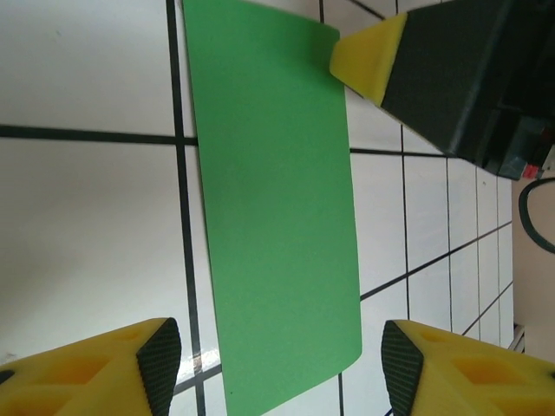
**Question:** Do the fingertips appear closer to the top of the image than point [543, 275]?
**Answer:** No.

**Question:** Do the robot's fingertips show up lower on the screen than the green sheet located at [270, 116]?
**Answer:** Yes.

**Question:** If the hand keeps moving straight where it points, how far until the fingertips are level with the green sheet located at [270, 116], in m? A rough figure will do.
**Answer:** About 0.11 meters along the axis.

